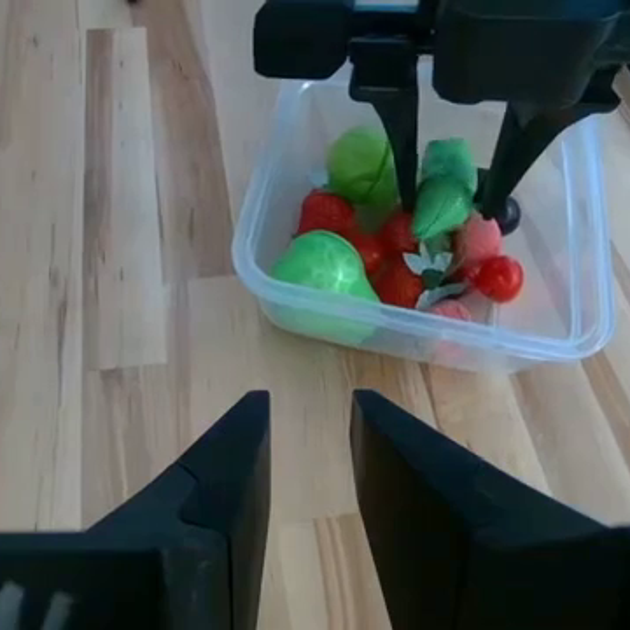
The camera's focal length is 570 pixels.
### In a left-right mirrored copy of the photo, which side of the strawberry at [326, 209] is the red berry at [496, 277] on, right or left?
left

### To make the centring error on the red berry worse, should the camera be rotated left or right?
left

